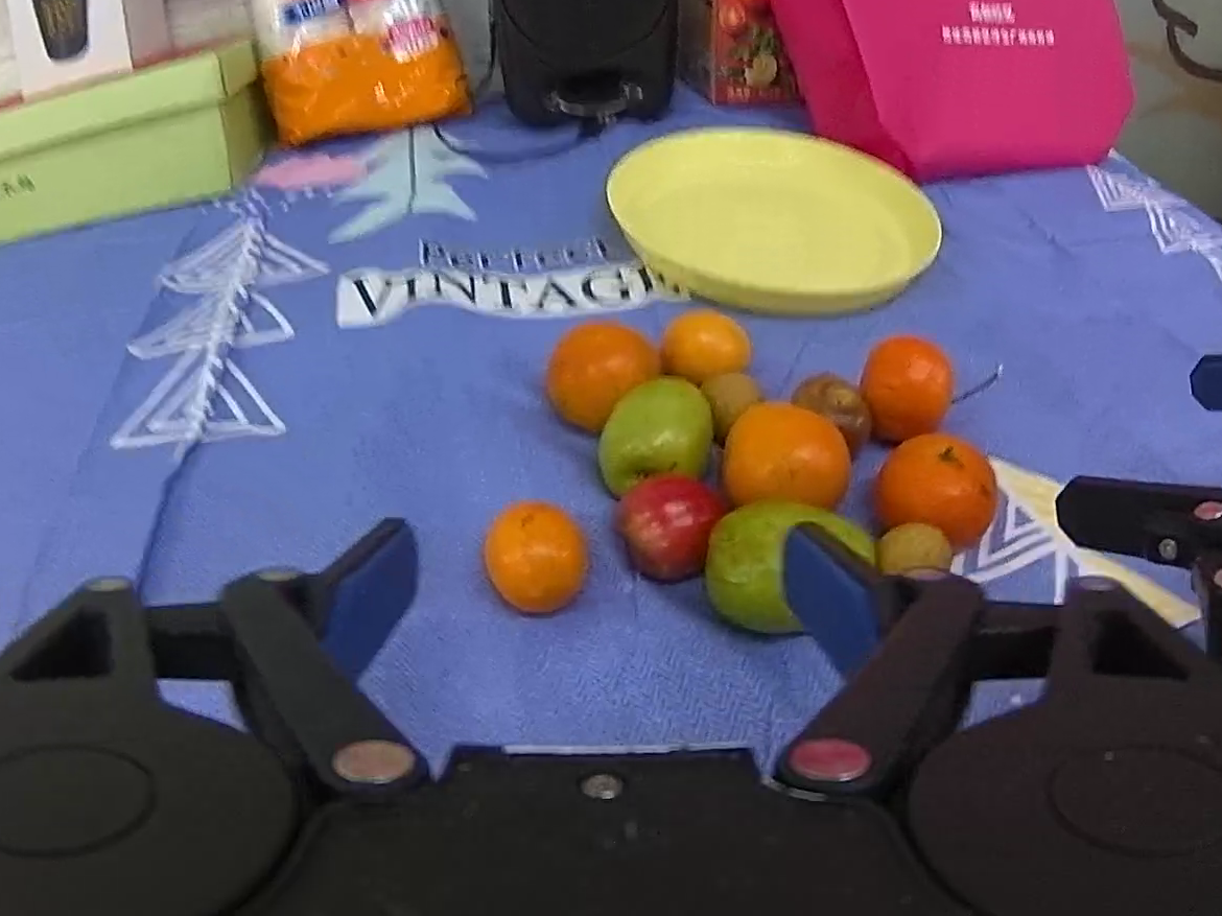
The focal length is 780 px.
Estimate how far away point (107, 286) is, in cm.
37.7
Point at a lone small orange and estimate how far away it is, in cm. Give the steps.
Pixel: (533, 556)
Edges: (510, 506), (561, 609)
Size in the image = √((561 - 510)² + (609 - 506)²) = 115 px
Actual size ≈ 3.4 cm
Distance from the camera = focal length × actual size / size in the image = 780 × 3.4 / 115 = 23.1 cm
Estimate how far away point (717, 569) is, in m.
0.210
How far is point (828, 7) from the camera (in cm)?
44.3
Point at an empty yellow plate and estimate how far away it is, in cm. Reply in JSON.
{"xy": [771, 218], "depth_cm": 43.4}
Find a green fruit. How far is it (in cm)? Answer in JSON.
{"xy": [751, 571], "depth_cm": 20.4}
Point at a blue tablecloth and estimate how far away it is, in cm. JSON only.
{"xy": [49, 389], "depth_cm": 30.6}
